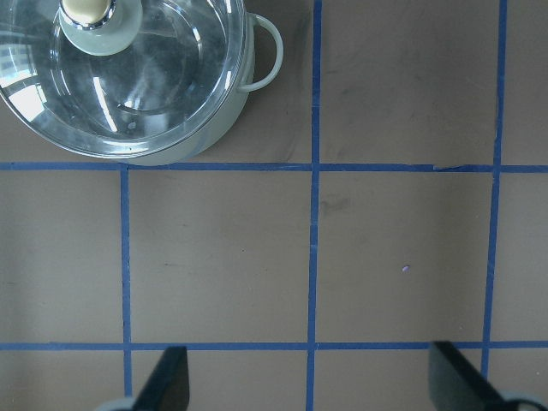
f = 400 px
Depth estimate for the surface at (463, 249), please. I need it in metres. 0.521 m.
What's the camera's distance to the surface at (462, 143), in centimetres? 50.8 cm.
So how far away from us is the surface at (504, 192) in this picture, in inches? 20.3 in.
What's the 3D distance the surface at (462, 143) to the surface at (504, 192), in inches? 3.4 in.
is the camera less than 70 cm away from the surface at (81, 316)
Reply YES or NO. YES.
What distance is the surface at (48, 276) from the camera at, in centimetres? 51.2 cm.
